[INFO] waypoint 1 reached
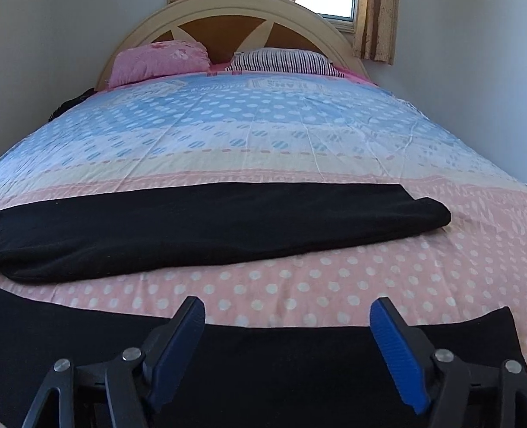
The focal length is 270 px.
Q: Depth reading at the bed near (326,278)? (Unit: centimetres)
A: 21.1 cm
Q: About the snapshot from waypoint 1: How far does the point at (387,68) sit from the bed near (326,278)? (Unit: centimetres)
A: 192.3 cm
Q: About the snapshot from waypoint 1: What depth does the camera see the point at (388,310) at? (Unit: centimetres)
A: 9.1 cm
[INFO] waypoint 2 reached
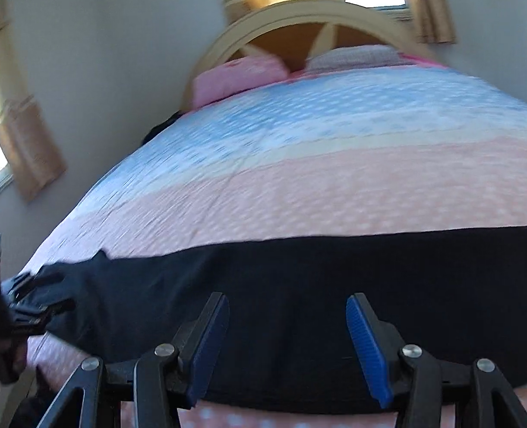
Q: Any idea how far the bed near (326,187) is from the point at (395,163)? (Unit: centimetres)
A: 11.1 cm
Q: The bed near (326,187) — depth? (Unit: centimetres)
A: 33.9 cm
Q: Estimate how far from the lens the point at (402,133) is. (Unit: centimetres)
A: 42.2 cm
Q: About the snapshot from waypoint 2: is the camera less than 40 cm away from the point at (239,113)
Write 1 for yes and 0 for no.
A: 0
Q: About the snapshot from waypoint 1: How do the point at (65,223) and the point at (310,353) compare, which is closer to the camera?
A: the point at (310,353)
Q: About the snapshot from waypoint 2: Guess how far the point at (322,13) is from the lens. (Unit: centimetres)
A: 136.3 cm
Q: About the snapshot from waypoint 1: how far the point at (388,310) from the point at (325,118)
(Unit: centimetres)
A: 59.1 cm
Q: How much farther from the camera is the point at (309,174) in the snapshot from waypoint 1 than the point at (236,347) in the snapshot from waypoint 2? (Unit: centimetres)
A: 18.5 cm
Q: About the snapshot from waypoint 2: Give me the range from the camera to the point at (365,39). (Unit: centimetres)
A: 139.9 cm
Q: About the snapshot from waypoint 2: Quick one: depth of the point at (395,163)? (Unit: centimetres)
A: 34.0 cm
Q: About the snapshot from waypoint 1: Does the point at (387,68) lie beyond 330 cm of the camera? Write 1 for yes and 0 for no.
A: 0
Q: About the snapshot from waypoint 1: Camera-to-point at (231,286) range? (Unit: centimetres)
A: 20.6 cm
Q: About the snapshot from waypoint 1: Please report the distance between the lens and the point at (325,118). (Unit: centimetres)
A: 60.5 cm
